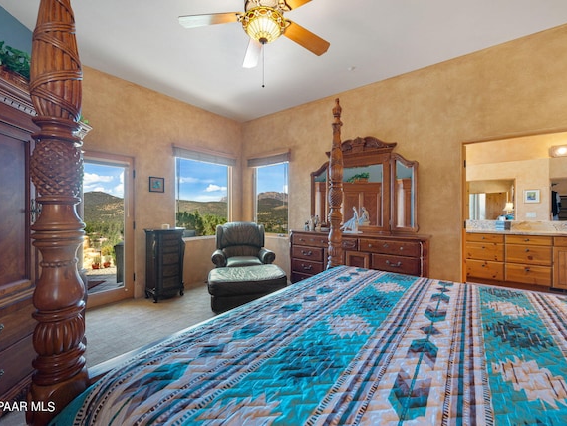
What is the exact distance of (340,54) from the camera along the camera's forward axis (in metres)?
2.93

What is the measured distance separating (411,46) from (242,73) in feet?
6.62

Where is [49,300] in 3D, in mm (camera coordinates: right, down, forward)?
(-659, 247, 673)

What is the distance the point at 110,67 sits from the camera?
121 inches

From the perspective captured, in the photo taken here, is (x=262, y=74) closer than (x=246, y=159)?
Yes

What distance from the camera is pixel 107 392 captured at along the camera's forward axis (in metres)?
0.68

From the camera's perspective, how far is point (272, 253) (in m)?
3.71

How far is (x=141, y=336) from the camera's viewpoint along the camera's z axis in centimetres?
242

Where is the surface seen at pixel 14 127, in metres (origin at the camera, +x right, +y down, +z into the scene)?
(-1.76, -0.56, 1.56)

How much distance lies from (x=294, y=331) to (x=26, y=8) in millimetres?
3570

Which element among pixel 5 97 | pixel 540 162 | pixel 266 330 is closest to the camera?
pixel 266 330

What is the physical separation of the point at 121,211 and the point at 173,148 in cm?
125

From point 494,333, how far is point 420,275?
2011mm

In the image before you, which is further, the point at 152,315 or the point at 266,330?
the point at 152,315

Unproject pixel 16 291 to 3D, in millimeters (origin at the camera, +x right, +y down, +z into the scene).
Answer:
(-1736, 511, 1546)

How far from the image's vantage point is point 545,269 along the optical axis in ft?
12.2

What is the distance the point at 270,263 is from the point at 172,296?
1510 mm

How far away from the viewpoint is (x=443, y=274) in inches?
126

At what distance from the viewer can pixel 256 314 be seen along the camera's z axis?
123 centimetres

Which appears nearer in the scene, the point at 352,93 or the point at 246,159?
the point at 352,93

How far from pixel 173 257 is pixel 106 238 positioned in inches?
37.4

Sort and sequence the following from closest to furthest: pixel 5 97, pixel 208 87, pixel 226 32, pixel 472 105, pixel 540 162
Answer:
pixel 5 97 < pixel 226 32 < pixel 472 105 < pixel 208 87 < pixel 540 162

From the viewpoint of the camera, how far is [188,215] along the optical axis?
4323mm
